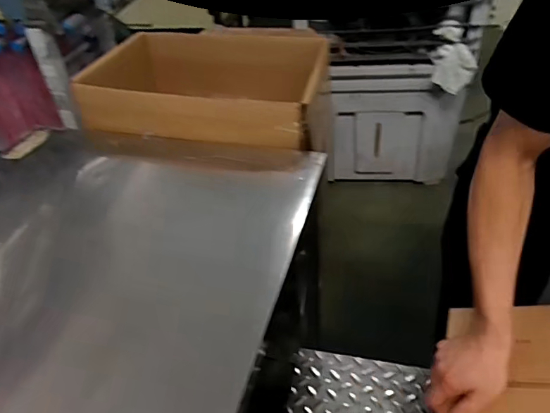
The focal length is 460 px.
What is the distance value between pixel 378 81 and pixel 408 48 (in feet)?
0.53

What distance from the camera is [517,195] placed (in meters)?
0.57

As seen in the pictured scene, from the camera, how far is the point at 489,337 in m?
0.58

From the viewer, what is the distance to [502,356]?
22.81 inches

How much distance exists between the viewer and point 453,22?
162.9 centimetres

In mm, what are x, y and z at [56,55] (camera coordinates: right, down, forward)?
(-710, -491, 1484)

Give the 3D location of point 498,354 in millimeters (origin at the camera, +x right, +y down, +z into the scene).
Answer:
(279, 185, 579)

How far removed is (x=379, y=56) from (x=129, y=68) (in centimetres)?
95.1

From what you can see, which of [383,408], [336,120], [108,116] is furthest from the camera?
[336,120]

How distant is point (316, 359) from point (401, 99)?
1232 millimetres

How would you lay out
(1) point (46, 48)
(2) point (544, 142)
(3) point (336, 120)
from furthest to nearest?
(3) point (336, 120) > (1) point (46, 48) > (2) point (544, 142)

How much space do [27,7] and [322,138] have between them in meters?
1.04

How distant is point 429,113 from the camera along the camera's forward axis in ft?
6.08

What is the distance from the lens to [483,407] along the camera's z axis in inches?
22.34

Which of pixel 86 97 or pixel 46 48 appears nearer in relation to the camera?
pixel 86 97

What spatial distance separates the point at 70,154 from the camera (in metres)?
1.62

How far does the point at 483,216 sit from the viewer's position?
0.59 m

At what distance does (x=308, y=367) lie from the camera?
944mm

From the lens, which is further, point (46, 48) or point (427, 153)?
point (427, 153)

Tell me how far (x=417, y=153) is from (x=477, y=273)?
148.6cm

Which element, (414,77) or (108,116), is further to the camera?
(414,77)

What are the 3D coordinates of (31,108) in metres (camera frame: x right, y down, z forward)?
(-0.938, -0.378, 1.756)

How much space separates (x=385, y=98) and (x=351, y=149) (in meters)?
0.29
